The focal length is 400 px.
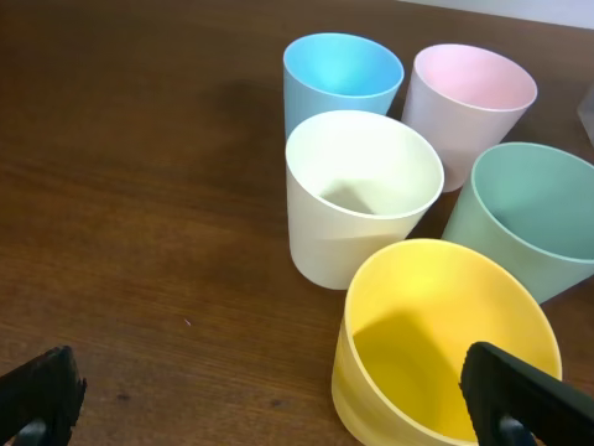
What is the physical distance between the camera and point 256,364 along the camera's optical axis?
8.40 inches

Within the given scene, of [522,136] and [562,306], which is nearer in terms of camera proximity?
[562,306]

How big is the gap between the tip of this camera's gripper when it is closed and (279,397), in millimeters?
122

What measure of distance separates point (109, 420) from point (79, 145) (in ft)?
0.696

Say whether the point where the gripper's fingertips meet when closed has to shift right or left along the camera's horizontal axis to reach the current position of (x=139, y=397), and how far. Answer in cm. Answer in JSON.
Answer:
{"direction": "left", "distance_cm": 7.3}

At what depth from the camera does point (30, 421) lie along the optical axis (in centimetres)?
7.4

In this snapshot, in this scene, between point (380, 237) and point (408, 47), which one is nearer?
point (380, 237)

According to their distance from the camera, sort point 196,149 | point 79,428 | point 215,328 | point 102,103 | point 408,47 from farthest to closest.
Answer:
1. point 408,47
2. point 102,103
3. point 196,149
4. point 215,328
5. point 79,428

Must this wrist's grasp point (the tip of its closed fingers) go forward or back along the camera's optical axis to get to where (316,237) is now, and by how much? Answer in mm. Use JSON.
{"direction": "forward", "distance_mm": 105}

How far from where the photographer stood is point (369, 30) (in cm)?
47.6

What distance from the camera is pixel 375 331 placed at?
8.31 inches

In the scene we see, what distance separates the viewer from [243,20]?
46.6cm

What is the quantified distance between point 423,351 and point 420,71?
179 millimetres

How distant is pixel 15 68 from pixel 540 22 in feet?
2.021

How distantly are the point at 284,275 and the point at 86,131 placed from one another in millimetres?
207

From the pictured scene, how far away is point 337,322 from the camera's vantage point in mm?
234

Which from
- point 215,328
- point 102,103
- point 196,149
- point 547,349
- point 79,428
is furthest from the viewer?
point 102,103

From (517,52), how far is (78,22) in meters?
0.499

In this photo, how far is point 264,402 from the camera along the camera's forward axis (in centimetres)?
20.2

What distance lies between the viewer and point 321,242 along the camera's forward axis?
200mm

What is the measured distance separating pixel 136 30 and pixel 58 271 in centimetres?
31.1

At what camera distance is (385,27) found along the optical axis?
19.06 inches

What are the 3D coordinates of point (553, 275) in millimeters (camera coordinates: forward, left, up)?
(180, -112, -23)

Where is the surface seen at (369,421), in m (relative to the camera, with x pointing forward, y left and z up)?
(0.146, -0.026, -0.072)

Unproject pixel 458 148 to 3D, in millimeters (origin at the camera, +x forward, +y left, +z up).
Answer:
(261, -102, 48)

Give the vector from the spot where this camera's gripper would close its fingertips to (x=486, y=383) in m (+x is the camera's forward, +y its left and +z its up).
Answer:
(-0.007, -0.047, -0.001)

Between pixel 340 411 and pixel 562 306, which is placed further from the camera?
pixel 562 306
